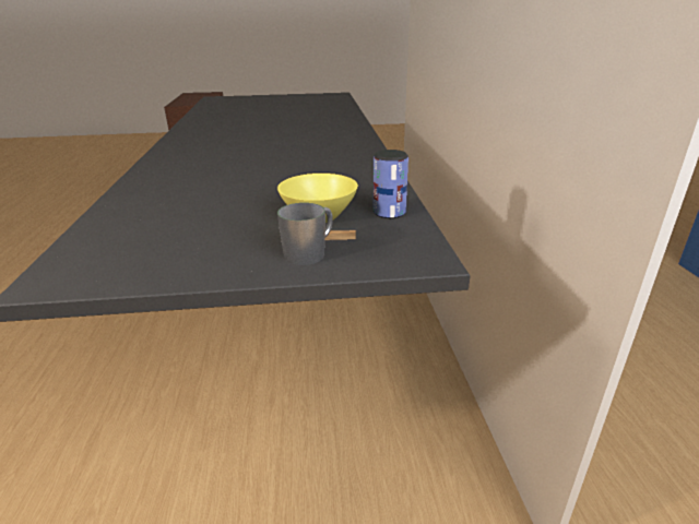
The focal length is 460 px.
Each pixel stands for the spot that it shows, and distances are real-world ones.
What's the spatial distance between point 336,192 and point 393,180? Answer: ~5.3 inches.
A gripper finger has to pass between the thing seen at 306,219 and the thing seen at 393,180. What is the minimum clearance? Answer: ~5.4 inches.
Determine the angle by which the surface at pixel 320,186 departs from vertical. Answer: ~32 deg.
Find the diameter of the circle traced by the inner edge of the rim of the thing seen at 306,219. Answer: ~2.8 inches.
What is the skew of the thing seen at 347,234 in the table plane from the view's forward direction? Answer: ~88 deg.
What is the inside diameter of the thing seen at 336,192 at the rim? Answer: ~5.8 inches.
